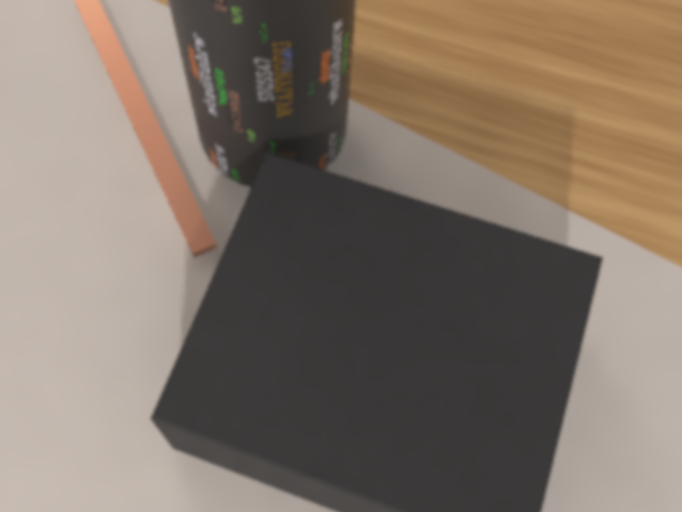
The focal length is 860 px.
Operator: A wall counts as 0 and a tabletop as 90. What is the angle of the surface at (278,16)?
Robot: Roughly 0 deg.
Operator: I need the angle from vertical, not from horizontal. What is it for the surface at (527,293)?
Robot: Roughly 90 deg.
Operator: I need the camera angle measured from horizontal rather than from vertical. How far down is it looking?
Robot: Roughly 67 deg.
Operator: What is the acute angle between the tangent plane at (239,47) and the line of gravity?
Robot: Roughly 0 deg.
